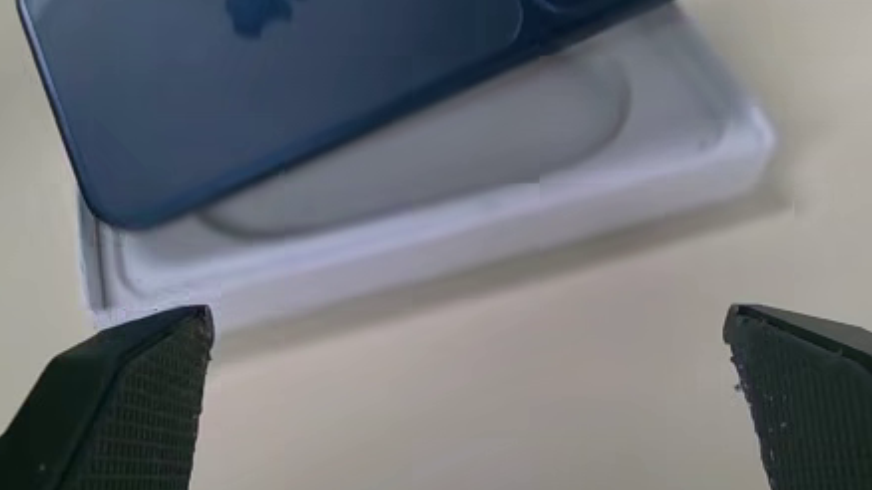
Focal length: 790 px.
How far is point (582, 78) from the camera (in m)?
0.23
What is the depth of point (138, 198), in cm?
19.9
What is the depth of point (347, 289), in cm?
20.2
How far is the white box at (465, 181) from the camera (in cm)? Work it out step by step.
Physical size ≈ 18.7 cm
Edges: (91, 309), (742, 88)
Size in pixels = √((742 − 91)² + (309 − 88)²) = 687 px
Distance = focal length × physical size ÷ size in pixels = 790 × 18.7 ÷ 687 = 21.5 cm
